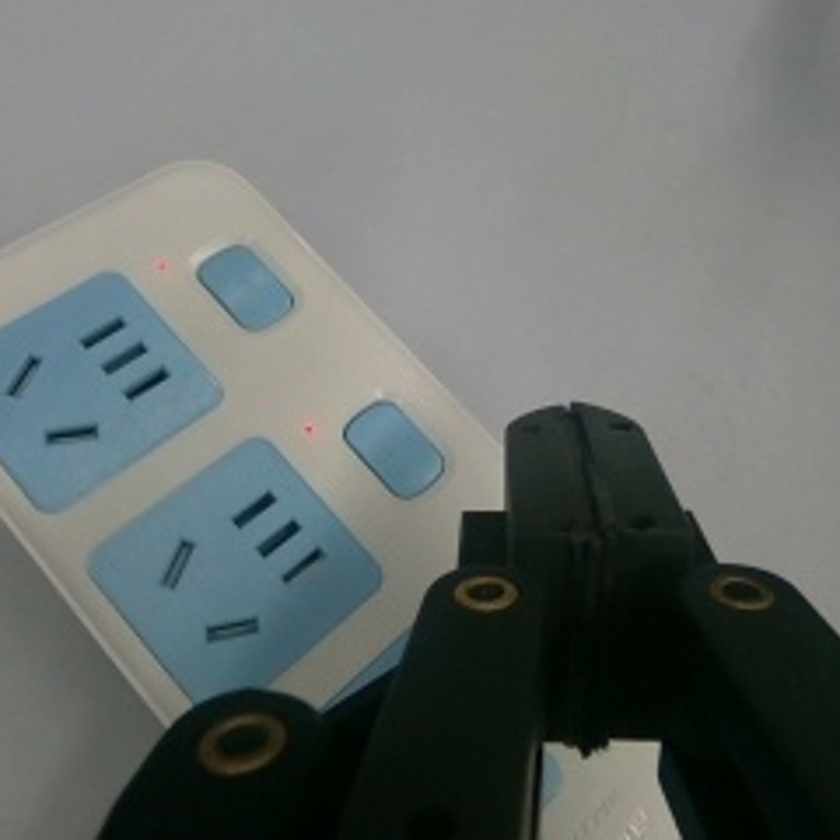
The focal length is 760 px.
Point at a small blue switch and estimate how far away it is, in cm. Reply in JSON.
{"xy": [386, 439], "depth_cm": 13.7}
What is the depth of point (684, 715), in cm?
7.0
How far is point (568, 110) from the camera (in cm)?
21.9
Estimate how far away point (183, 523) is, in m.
0.123
